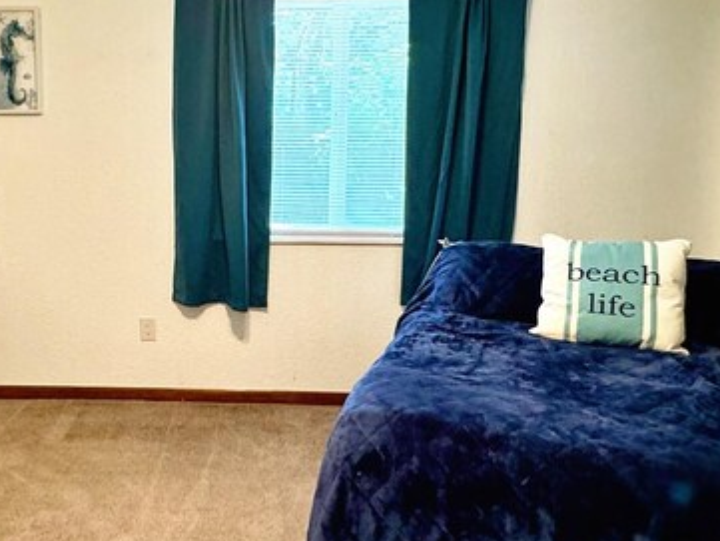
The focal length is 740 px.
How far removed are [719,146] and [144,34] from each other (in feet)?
8.46

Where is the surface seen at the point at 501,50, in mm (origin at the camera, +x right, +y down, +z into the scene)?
(598, -948, 3339)

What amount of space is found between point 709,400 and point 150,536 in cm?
175

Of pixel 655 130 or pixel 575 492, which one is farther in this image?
pixel 655 130

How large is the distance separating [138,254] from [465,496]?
2.21m

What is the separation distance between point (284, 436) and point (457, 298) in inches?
39.8

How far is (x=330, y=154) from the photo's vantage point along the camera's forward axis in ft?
11.5

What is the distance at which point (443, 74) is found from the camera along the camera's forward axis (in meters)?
3.35

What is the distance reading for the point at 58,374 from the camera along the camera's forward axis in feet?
11.7

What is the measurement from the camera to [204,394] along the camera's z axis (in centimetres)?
363

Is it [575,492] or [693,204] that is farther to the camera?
[693,204]

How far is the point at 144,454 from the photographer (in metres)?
3.02

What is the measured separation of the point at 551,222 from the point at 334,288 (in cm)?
103

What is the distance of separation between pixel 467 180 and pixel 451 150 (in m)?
0.15

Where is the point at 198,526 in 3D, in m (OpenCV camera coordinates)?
(-0.56, 0.89, 2.51)

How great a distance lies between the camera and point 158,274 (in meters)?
3.52

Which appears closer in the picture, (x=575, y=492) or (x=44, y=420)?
(x=575, y=492)

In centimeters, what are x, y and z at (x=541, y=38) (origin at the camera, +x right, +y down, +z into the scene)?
(77, -101, 338)

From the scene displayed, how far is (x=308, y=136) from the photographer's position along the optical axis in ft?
11.5

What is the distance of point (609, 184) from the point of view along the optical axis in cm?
350

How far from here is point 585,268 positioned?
2749 mm
